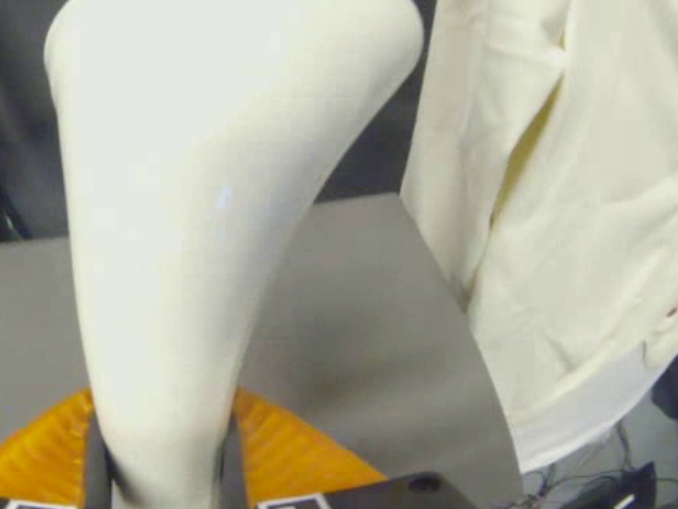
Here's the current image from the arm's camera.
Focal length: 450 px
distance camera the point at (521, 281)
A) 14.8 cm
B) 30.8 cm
B)
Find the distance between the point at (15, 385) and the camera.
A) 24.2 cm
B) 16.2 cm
A)
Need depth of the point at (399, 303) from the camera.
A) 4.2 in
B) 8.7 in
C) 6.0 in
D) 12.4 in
D)
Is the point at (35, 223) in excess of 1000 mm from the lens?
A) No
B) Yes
A)
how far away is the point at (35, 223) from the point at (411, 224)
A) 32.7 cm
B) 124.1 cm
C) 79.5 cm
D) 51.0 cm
D)
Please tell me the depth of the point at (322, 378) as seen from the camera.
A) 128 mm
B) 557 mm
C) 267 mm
C)
